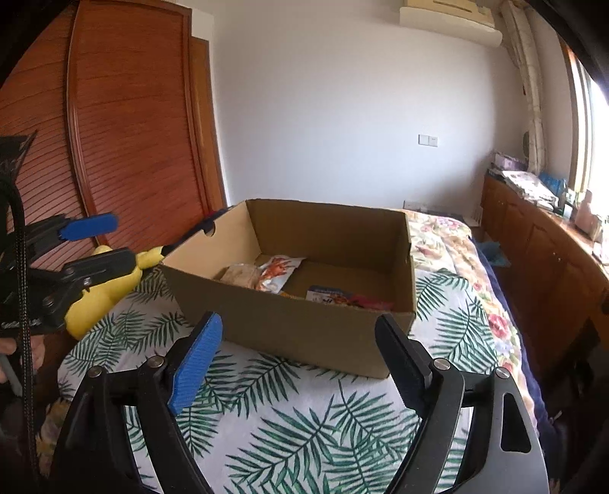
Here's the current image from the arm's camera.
Input: i need the depth for pixel <446, 240>
[meters] Return JSON.
Output: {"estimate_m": 0.99}
Input: depth from camera for pixel <453, 158>
[meters] Return JSON.
Output: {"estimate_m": 1.55}
Input: Please identify which of pixel <343, 428> and pixel <376, 195> is nearest the camera. Return JSON.
Output: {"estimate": "pixel <343, 428>"}
Input: What's nearer the camera in this picture, pixel <427, 199> or pixel <418, 121>? Return JSON.
Output: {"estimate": "pixel <418, 121>"}
Input: What's the range from the camera to pixel <244, 139> in meters? Return JSON.
Output: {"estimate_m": 2.03}
